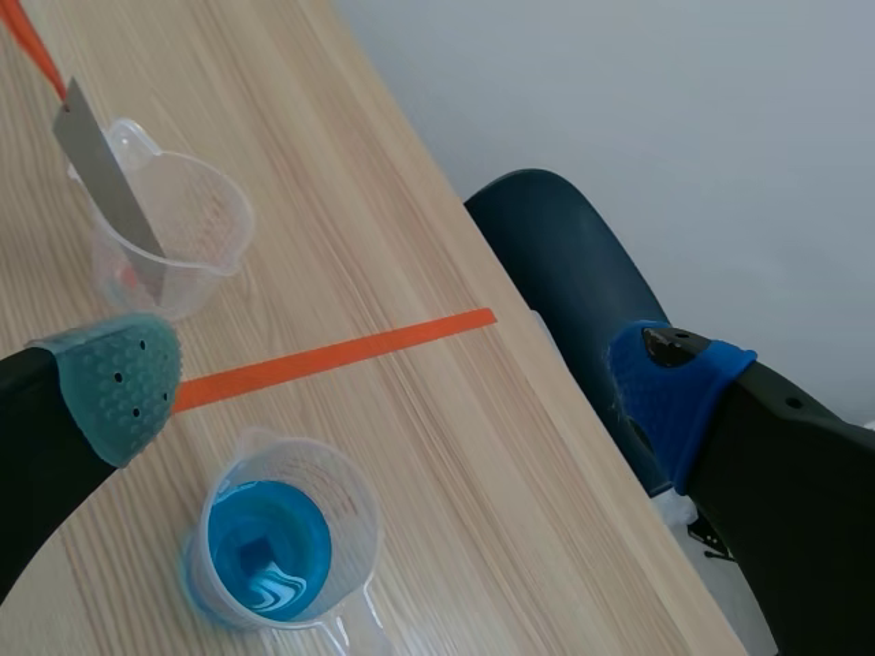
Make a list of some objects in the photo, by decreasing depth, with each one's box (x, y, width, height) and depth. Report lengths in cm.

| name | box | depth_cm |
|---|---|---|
| dark blue chair | [465, 169, 206, 327] | 68.6 |
| clear plastic measuring cup | [92, 119, 162, 201] | 38.5 |
| orange tape strip | [172, 309, 324, 104] | 37.2 |
| clear plastic measuring cup | [182, 428, 210, 228] | 32.2 |
| blue liquid | [208, 481, 124, 141] | 31.8 |
| gray metal strip | [53, 79, 111, 220] | 27.0 |

